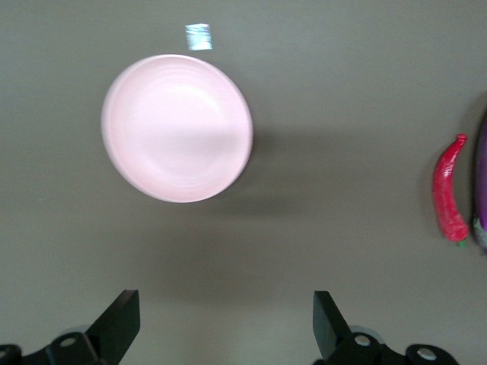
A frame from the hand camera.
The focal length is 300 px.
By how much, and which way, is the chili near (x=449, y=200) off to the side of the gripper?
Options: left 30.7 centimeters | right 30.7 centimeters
right 30.7 centimeters

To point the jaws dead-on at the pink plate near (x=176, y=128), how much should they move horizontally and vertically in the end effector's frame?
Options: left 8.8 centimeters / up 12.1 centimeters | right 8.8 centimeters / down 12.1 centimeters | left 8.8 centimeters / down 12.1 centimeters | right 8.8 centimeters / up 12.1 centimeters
left 8.8 centimeters / up 12.1 centimeters

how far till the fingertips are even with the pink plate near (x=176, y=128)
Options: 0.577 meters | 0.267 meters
0.267 meters

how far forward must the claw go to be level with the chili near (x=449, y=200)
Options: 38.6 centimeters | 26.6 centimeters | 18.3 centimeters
26.6 centimeters

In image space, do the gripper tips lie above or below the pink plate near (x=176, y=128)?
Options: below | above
below

